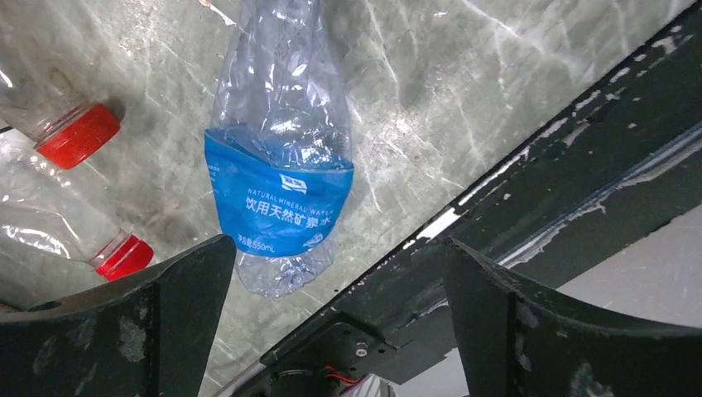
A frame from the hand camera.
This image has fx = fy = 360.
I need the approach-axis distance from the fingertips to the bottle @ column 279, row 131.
7.3 centimeters ahead.

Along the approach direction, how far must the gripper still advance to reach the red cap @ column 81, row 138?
The red cap @ column 81, row 138: 6.0 centimeters.

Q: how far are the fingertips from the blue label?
About 4.9 centimeters straight-line.

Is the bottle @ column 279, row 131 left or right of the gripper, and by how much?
It comes to 3.4 centimeters left.

